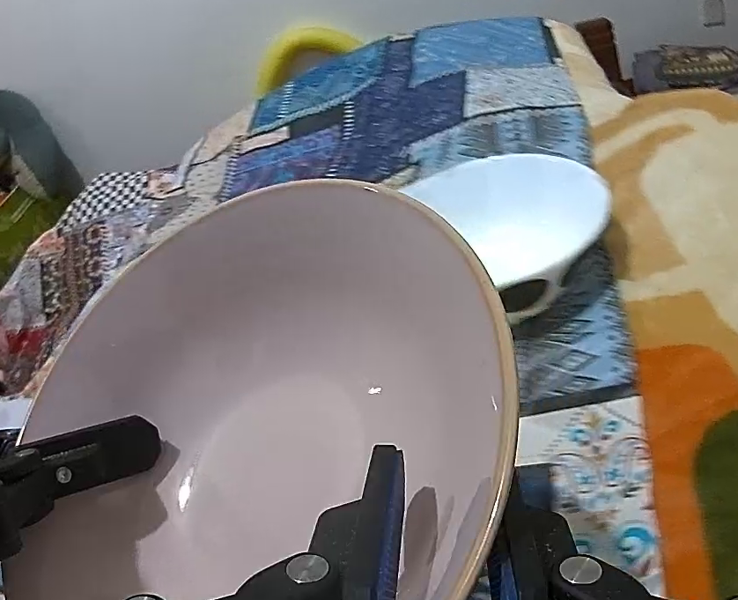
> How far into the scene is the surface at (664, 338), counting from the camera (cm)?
around 24.0 cm
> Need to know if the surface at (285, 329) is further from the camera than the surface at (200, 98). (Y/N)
N
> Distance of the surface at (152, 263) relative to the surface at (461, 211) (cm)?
around 24.2 cm
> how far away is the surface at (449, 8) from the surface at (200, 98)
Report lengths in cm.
around 79.6 cm
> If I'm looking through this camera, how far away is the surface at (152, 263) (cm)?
around 17.6 cm
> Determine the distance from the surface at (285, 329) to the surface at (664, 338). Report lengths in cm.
around 18.4 cm
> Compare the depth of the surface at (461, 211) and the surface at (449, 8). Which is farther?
the surface at (449, 8)
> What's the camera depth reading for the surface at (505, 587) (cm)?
around 7.5 cm
